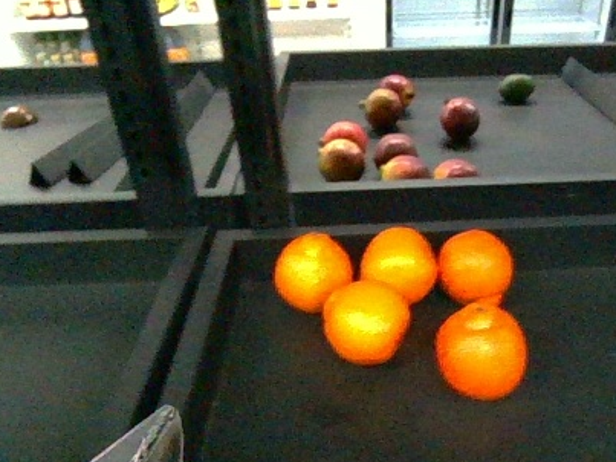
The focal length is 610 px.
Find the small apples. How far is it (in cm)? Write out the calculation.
Location: (395, 152)
Edges: (373, 154), (412, 141)
Apparent size = √((412 - 373)² + (154 - 141)²) = 41 px
Actual size ≈ 7.3 cm
Depth = focal length × actual size / apparent size = 610 × 7.3 / 41 = 108.6 cm
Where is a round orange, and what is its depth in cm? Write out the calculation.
Location: (367, 320)
Edges: (335, 352), (397, 289)
Apparent size = √((397 - 335)² + (352 - 289)²) = 88 px
Actual size ≈ 9.6 cm
Depth = focal length × actual size / apparent size = 610 × 9.6 / 88 = 66.5 cm
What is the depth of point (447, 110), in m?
1.171
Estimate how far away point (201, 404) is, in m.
0.620
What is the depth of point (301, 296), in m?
0.726
